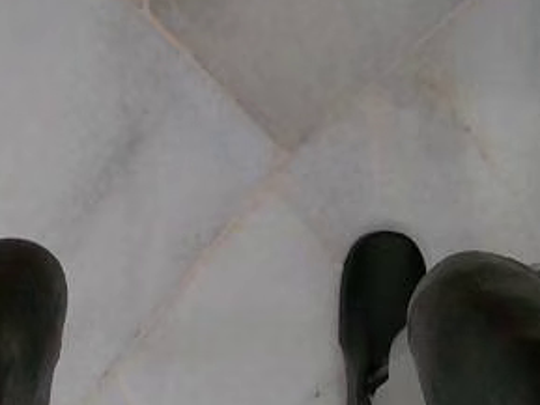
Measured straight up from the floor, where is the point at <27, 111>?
0 millimetres
